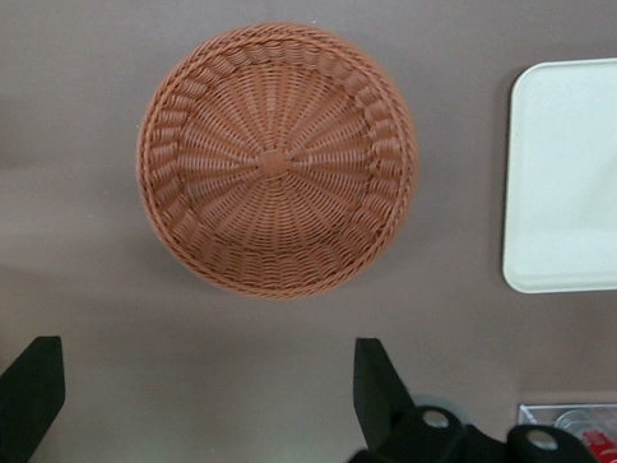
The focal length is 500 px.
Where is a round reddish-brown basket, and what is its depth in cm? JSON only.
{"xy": [278, 135], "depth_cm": 55.1}
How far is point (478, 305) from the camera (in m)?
0.60
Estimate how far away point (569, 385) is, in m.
0.61
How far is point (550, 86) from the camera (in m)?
0.54
